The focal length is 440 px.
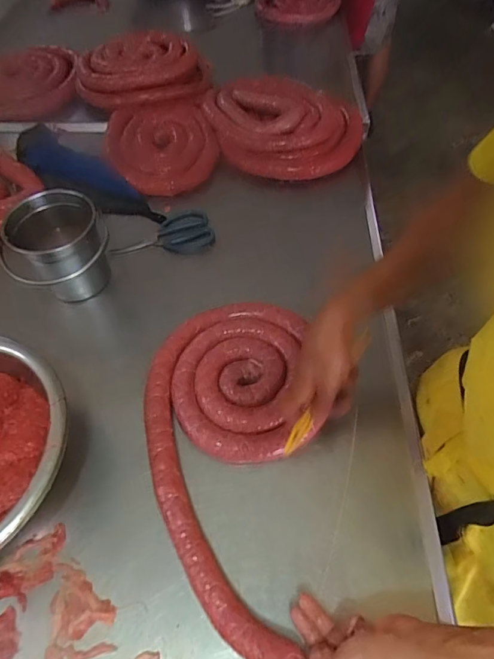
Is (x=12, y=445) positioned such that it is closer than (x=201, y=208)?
Yes

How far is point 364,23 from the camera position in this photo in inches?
71.28

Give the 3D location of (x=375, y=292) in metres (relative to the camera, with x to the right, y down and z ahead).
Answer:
(0.137, -0.040, 0.463)

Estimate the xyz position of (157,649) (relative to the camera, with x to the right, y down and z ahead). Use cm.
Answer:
(-9.4, 33.8, 46.0)

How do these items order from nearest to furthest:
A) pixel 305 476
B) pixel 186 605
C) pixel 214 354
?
pixel 186 605
pixel 305 476
pixel 214 354

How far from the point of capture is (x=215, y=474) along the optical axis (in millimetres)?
559

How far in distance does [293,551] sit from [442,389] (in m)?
0.262

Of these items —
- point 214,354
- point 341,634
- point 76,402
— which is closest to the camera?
point 341,634

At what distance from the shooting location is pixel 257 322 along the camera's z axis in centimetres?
66.7

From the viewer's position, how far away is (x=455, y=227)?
0.448 metres

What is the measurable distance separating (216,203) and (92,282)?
293 millimetres

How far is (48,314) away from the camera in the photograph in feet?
2.336

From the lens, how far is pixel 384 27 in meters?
1.929

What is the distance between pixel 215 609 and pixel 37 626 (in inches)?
7.70

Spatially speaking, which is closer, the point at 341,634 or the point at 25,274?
the point at 341,634

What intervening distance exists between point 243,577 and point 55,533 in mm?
229

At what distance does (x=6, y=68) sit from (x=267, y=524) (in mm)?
1189

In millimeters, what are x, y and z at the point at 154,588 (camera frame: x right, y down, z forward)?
(-105, 293, 492)

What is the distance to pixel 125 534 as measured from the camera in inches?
20.61

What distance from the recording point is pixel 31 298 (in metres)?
0.697

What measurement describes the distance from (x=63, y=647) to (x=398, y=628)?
0.344m

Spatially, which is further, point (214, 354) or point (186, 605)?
point (214, 354)

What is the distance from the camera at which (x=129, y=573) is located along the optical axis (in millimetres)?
500
